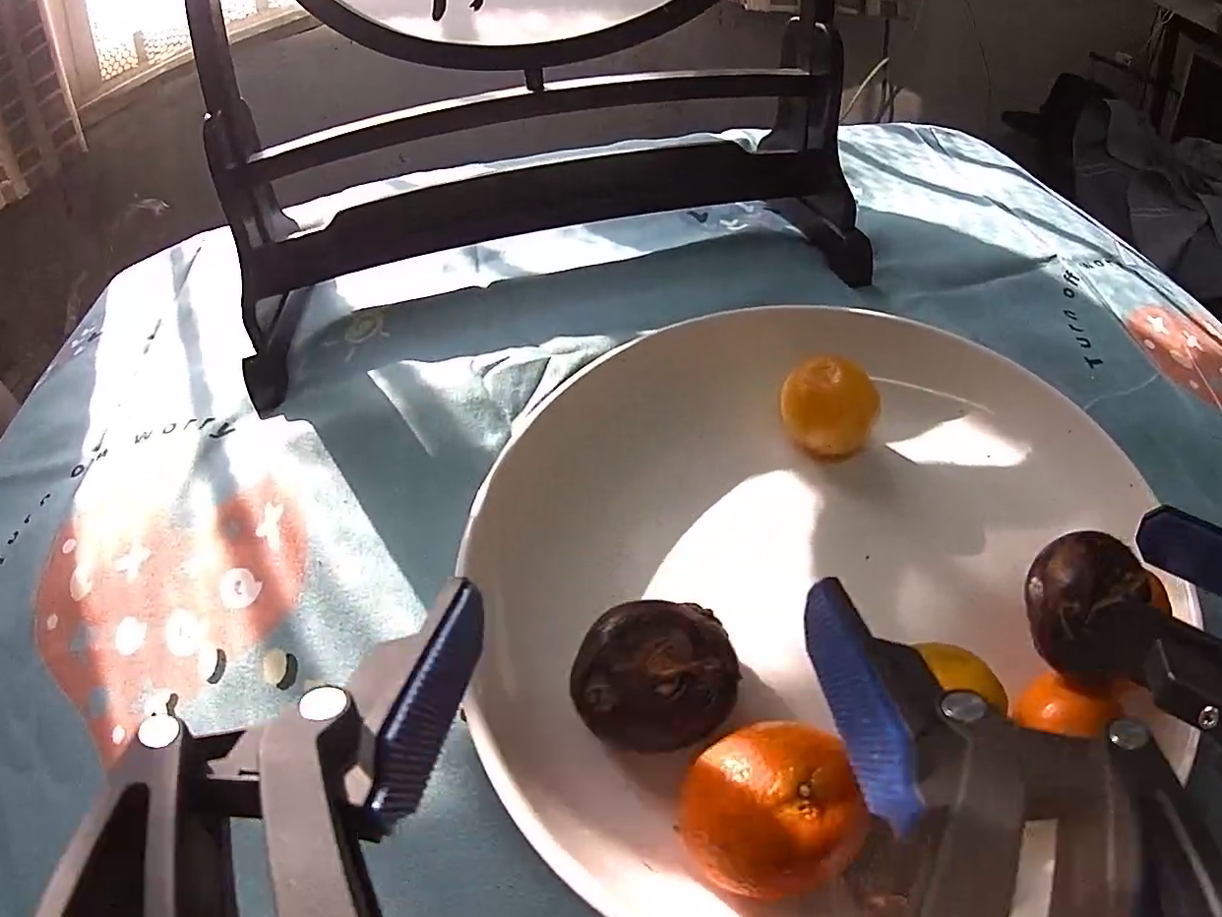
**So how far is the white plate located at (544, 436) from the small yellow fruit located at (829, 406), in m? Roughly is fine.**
About 0.10 metres.

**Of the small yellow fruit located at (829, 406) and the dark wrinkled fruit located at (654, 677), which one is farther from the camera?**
The small yellow fruit.

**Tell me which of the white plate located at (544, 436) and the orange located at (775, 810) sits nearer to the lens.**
The orange.

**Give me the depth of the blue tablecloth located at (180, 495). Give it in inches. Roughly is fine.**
About 9 inches.

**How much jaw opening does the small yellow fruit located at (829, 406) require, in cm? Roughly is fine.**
About 4 centimetres.

